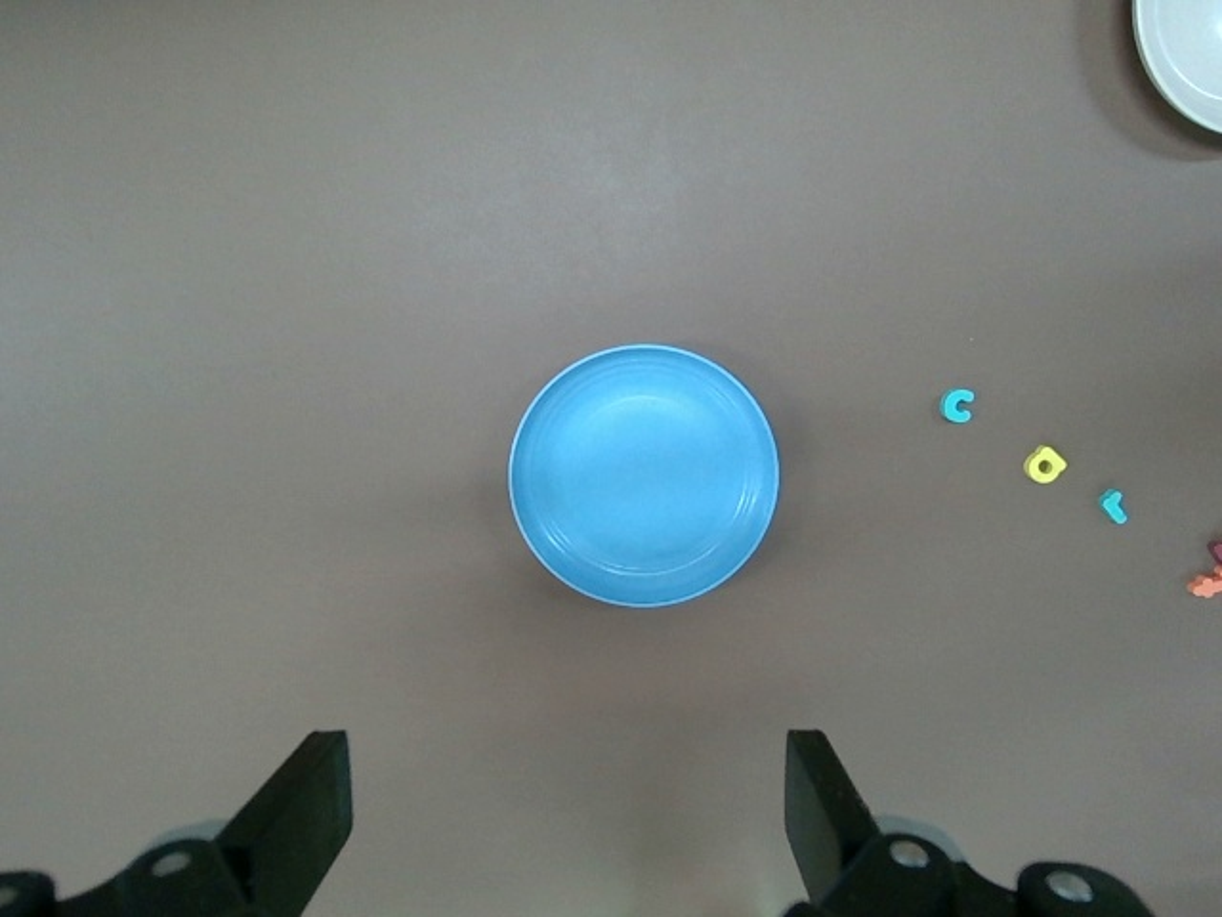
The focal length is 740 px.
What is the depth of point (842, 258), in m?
0.53
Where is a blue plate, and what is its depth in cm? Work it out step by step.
Pixel: (642, 457)
Endpoints: (508, 476), (778, 476)
Apparent span = 778 - 508 = 270 px
True span ≈ 19.6 cm
Distance = focal length × true span / apparent span = 740 × 19.6 / 270 = 53.7 cm
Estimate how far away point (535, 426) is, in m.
0.54
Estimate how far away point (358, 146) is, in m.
0.52
